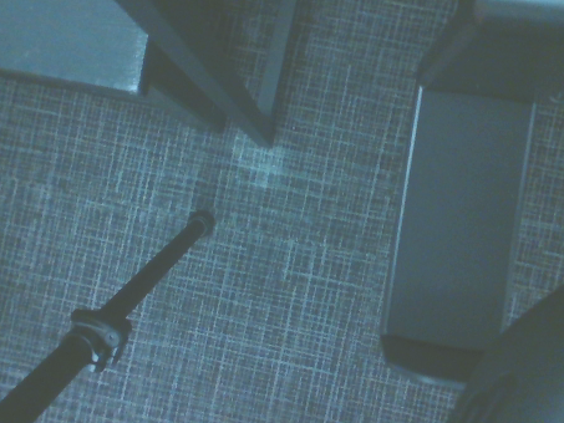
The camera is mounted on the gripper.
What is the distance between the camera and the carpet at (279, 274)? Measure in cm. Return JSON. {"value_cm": 87.5}
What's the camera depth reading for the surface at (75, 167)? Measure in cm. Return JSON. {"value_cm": 89.0}
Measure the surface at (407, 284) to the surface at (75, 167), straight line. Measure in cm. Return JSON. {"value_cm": 70.5}
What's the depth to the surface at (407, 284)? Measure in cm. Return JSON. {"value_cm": 25.0}
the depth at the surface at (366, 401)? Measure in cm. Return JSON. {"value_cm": 87.2}
